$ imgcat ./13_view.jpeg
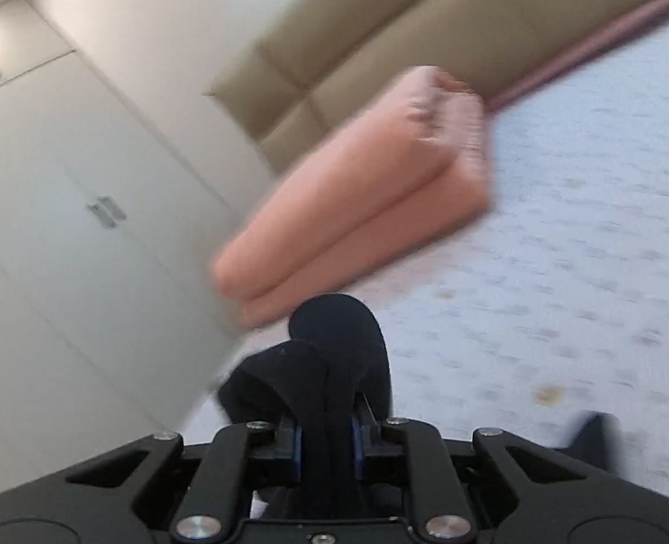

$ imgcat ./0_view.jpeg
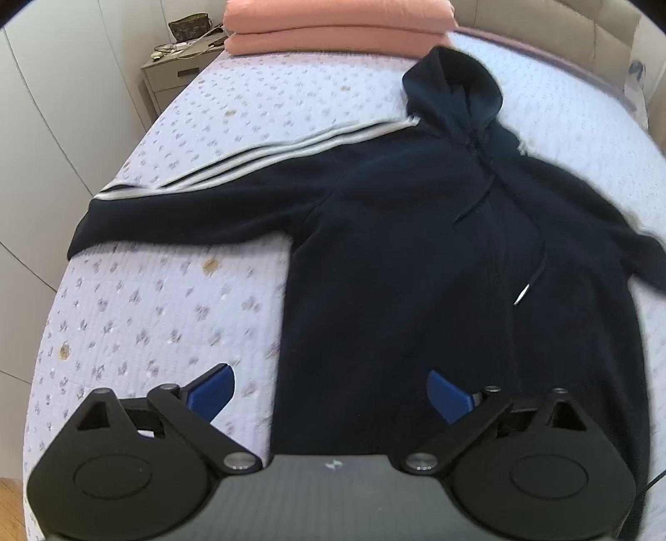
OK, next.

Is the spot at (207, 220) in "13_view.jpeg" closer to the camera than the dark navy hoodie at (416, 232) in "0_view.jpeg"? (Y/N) N
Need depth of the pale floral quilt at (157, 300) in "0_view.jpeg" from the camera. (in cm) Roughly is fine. 29 cm
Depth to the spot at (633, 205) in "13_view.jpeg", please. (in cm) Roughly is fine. 38 cm
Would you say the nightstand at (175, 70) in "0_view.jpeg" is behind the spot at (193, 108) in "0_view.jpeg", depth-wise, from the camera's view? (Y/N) Y
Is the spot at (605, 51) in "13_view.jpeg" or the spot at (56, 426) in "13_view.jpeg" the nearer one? the spot at (605, 51) in "13_view.jpeg"
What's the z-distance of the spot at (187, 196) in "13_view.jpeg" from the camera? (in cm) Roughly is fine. 178 cm
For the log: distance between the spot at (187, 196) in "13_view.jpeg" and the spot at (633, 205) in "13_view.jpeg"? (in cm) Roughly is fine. 172 cm
